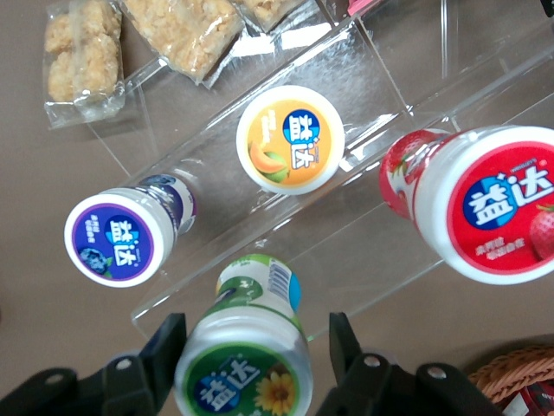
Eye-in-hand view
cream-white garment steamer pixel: Not visible.
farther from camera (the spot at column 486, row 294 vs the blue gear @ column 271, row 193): Blue gear not found.
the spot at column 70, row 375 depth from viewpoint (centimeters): 10.4
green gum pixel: column 250, row 358
